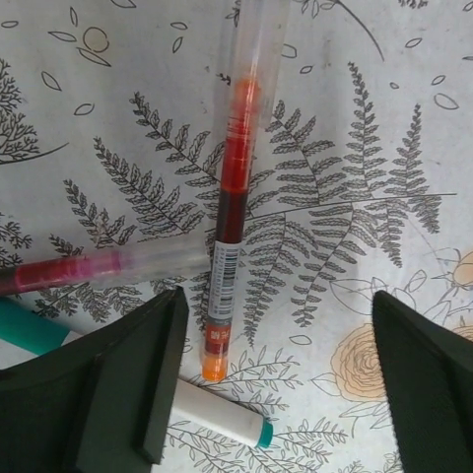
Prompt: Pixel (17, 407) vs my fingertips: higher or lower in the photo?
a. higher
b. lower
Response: b

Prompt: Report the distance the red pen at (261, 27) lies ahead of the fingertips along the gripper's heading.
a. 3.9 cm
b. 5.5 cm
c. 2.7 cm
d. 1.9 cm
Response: b

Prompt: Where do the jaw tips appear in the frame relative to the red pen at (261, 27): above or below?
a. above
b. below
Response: b

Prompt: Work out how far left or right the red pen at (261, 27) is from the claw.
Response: left 0.5 cm

